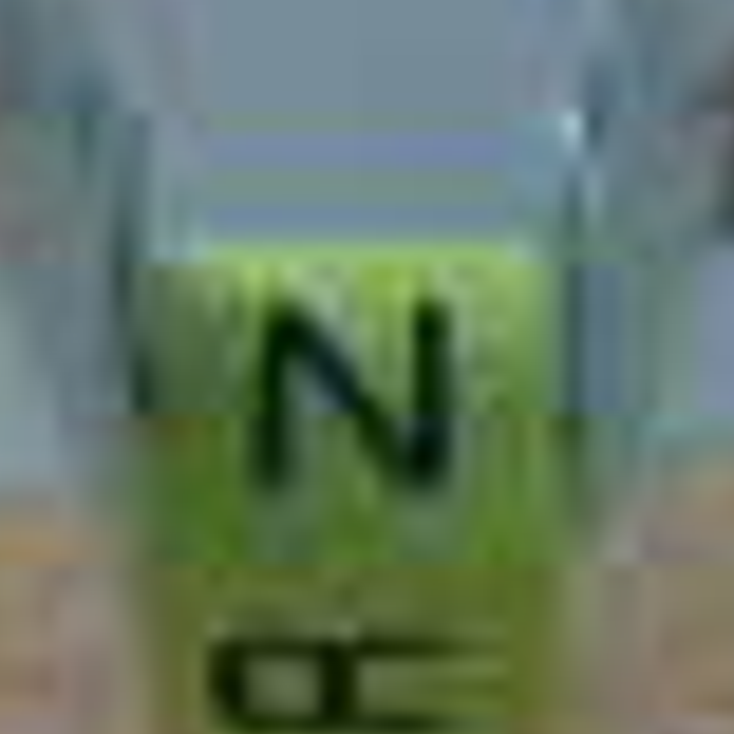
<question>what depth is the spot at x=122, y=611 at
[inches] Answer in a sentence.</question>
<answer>The spot at x=122, y=611 sits 12.0 in from the camera.</answer>
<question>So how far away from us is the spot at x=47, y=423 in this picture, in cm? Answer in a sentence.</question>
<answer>The spot at x=47, y=423 appears at a camera distance of 32.8 cm.</answer>
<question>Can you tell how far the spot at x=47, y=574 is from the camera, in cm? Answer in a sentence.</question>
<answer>In camera coordinates, the spot at x=47, y=574 has a depth of 31.2 cm.</answer>
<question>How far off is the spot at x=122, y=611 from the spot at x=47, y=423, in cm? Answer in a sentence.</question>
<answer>Taking depth into account, the spot at x=47, y=423 and the spot at x=122, y=611 are 4.0 cm apart.</answer>
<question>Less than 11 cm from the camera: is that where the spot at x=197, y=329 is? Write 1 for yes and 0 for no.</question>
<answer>0</answer>
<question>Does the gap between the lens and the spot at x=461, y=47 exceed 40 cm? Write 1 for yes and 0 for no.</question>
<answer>0</answer>
